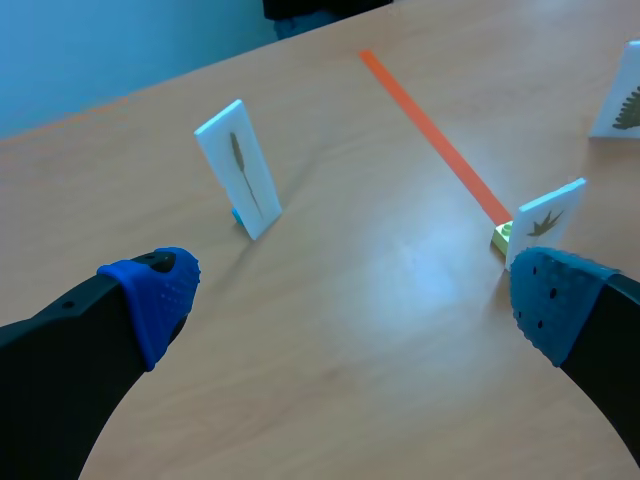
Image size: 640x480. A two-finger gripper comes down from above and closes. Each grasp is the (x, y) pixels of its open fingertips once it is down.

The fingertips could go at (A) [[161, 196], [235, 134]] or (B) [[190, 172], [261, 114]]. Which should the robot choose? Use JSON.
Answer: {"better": "B", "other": "finger_hits_object"}

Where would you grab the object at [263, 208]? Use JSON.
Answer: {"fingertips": [[198, 171], [260, 118]]}

